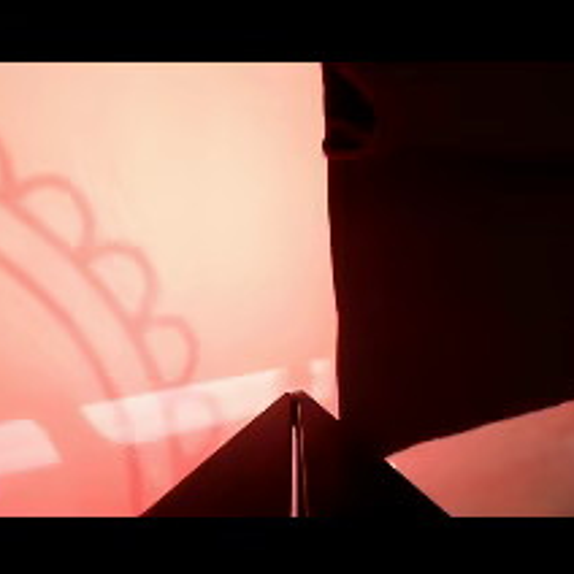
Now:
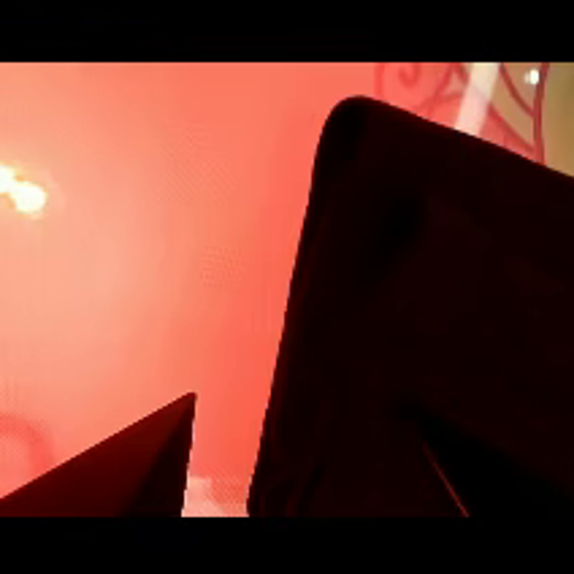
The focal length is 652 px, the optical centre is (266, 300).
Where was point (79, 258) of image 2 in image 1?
[40, 145]
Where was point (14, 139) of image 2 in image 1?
out of view
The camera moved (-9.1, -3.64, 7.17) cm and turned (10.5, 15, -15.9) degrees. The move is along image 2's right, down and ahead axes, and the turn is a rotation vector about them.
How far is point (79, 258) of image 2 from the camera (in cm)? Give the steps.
In image 1: (40, 145)
Lens distortion: small
With the camera's turn undone = (40, 145) rotated by (-10.5, -15, 15.9) degrees = (-118, 170)
Parallax in x = -118 - 79 = -197 px
Pixels from centre = -118 - 266 = -384 px
Depth = (focal length * move right - pixels from centre * move ahead) / parallax = (652 * (-9.1) - (-384) * 7.17) / (-197) = (-5933.2 - (-2753.28)) / (-197) = -3179.92 / (-197) = 16.1 cm
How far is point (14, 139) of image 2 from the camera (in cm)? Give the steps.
In image 1: out of view, so can't triangulate
Depth: about 14.8 cm
